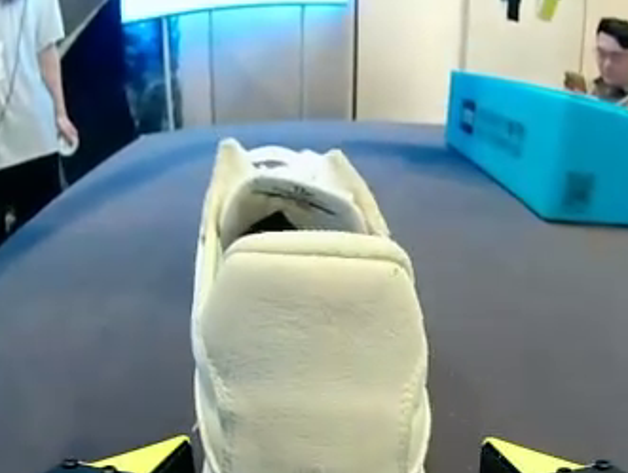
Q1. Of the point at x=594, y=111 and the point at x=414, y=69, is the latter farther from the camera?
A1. yes

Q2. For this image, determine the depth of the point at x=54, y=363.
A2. 0.21 m from the camera.

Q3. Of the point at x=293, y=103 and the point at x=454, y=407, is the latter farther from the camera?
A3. no

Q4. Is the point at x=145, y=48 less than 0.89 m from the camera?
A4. no

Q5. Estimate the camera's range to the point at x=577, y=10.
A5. The point at x=577, y=10 sits about 1.78 m away.

